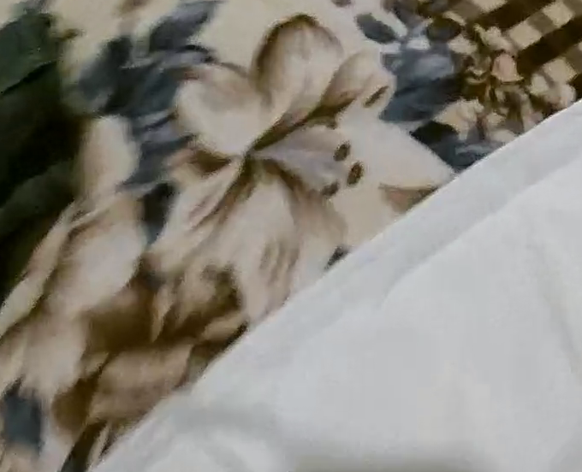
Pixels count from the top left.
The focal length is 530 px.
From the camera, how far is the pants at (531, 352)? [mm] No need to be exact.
137 millimeters

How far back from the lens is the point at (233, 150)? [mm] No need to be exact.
179 millimeters

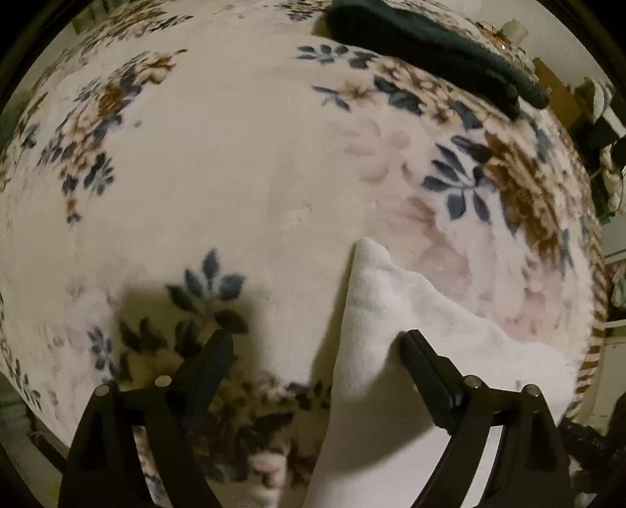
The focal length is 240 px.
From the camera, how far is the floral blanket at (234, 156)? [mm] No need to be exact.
140 millimeters

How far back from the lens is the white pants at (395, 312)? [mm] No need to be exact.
121 millimeters

